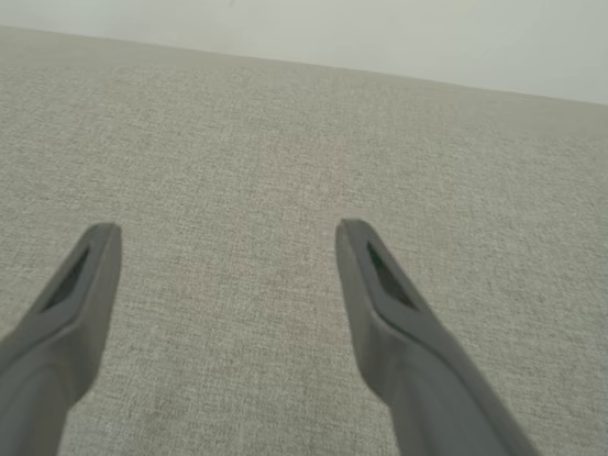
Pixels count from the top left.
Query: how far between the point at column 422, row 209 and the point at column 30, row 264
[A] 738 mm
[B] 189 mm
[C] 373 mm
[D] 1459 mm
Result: [B]
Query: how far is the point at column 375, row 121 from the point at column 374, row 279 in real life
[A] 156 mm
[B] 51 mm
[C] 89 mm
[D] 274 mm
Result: [D]
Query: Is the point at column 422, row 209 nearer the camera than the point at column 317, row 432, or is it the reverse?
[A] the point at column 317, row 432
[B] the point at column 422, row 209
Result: [A]
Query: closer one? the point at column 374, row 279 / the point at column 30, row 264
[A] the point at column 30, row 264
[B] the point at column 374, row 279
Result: [B]
